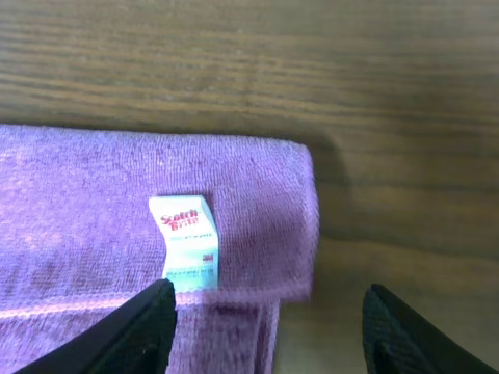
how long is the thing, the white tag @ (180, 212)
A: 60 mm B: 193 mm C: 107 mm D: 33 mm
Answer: D
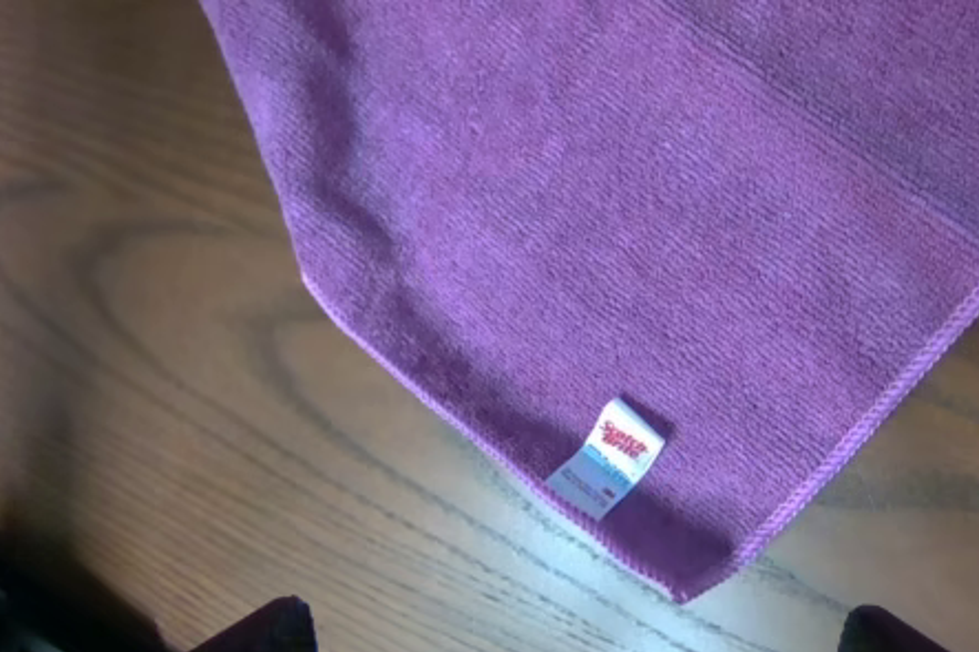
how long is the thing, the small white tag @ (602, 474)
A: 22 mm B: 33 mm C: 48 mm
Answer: B
